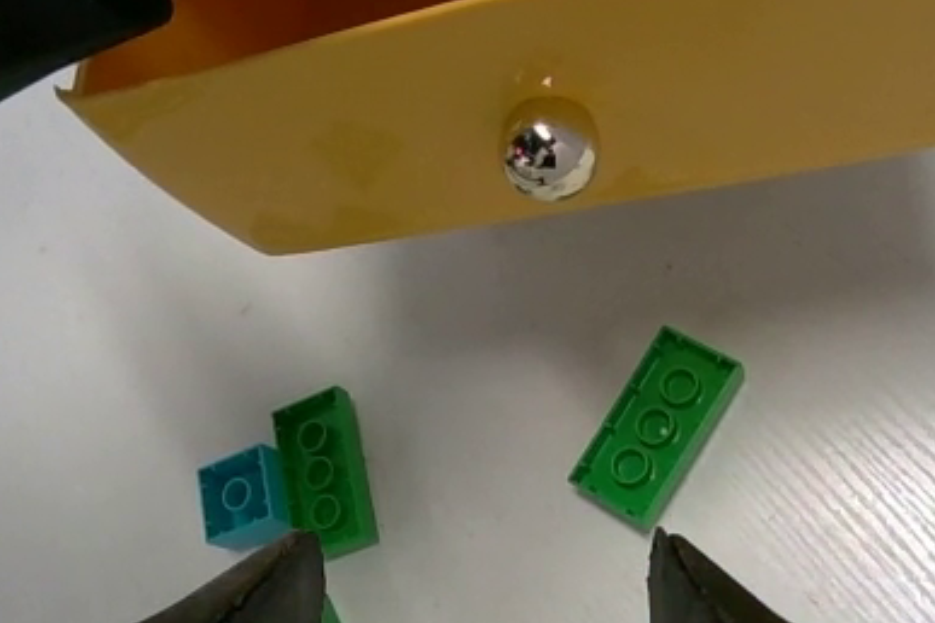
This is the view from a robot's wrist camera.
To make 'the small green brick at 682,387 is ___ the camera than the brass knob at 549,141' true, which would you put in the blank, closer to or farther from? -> farther from
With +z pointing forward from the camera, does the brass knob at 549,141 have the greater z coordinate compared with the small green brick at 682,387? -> no
